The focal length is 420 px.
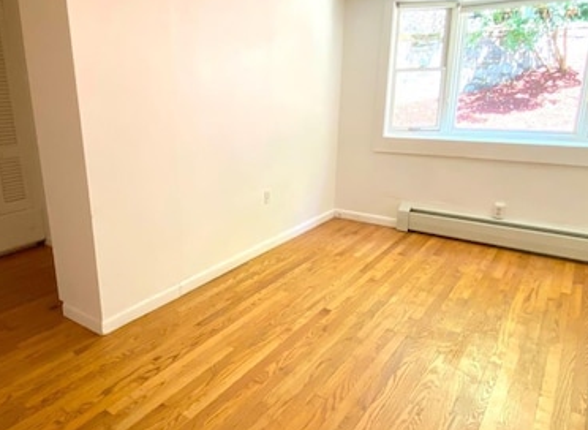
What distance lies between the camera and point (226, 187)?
10.5 feet

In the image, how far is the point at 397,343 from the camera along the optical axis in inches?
99.4

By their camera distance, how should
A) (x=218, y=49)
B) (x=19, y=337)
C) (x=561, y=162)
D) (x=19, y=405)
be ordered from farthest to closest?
1. (x=561, y=162)
2. (x=218, y=49)
3. (x=19, y=337)
4. (x=19, y=405)

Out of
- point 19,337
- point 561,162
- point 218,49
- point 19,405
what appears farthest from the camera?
point 561,162

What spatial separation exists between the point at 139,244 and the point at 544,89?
139 inches

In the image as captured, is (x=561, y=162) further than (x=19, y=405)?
Yes

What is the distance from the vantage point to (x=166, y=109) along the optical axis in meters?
2.54

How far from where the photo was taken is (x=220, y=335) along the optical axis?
8.16ft

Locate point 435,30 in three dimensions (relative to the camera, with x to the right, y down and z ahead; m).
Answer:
(1.29, -1.74, 4.10)

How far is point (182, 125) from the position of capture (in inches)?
106

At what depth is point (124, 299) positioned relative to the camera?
251 centimetres

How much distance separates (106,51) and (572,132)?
3670 millimetres

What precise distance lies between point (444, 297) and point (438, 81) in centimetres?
217

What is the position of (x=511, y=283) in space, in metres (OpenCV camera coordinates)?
(1.54, 0.49, 3.32)

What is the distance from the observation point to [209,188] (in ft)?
9.93

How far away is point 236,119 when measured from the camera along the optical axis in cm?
315

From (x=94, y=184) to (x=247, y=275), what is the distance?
56.9 inches

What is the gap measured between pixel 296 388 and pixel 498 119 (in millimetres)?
3161

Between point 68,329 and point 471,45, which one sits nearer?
point 68,329

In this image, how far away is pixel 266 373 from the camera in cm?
220

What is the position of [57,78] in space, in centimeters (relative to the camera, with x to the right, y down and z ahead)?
(-125, -72, 206)

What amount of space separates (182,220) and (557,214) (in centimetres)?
309

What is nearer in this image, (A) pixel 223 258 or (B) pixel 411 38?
(A) pixel 223 258
